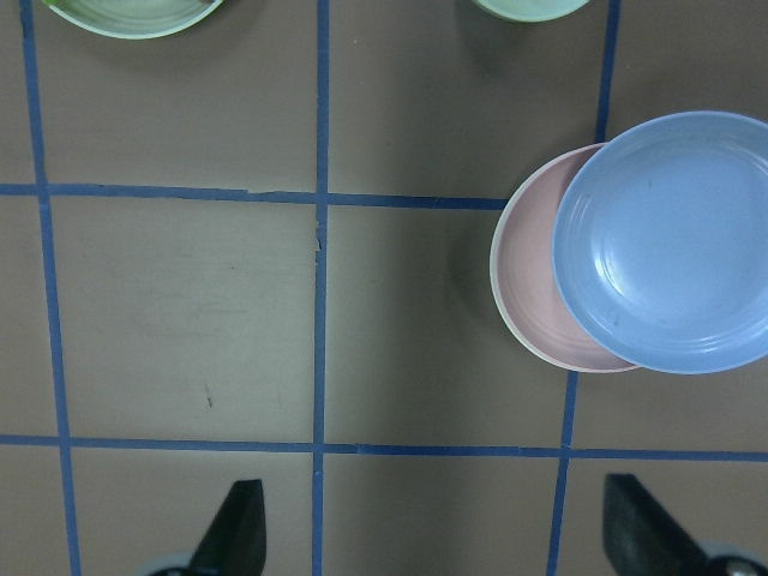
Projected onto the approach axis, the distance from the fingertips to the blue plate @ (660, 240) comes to 352 millimetres.
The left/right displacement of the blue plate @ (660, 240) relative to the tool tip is 231 millimetres right.
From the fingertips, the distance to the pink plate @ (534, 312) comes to 372 millimetres.
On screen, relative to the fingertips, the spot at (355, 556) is lower.
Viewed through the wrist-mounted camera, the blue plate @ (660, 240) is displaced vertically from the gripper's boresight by 63 millimetres up.
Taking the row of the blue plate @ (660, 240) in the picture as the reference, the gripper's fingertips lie below it.
